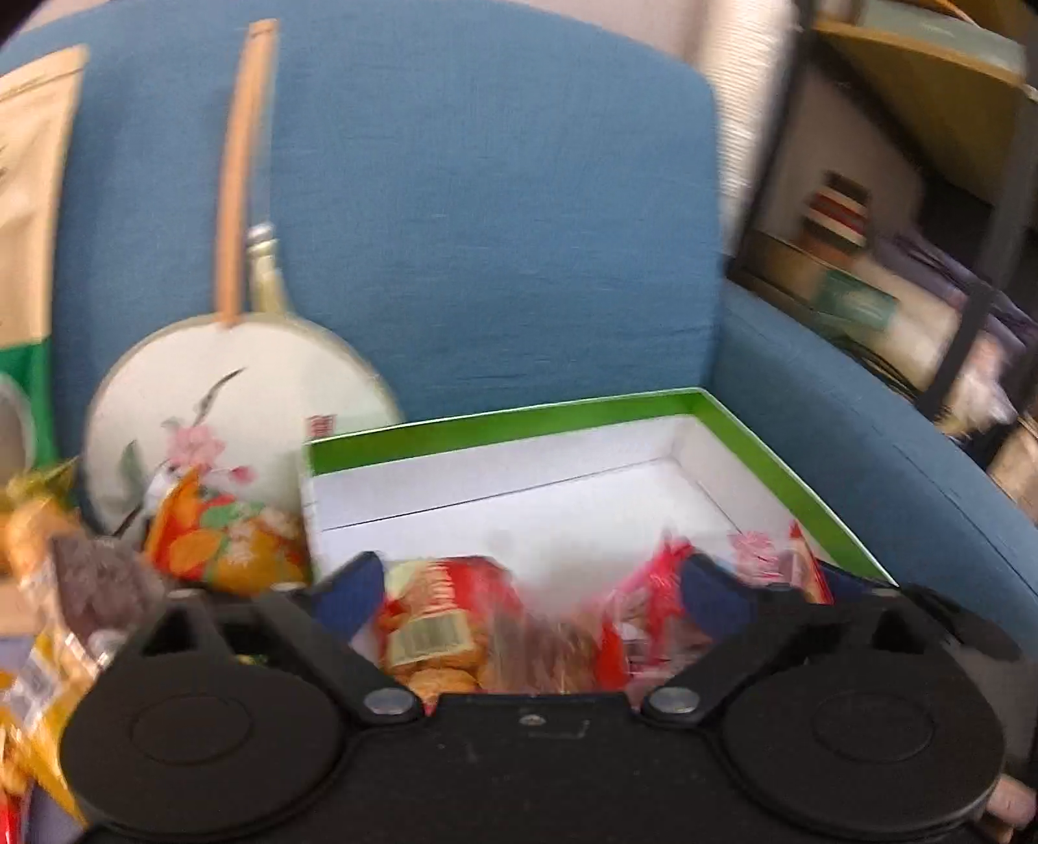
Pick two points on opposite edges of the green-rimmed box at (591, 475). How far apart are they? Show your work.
Real size ~ 11.5 cm
Edge pixels: (585, 401), (600, 588)
Size in the image = sqrt((600 - 585)**2 + (588 - 401)**2) = 188 px
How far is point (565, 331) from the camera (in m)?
0.30
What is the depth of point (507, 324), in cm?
27.8
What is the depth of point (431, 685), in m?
0.17
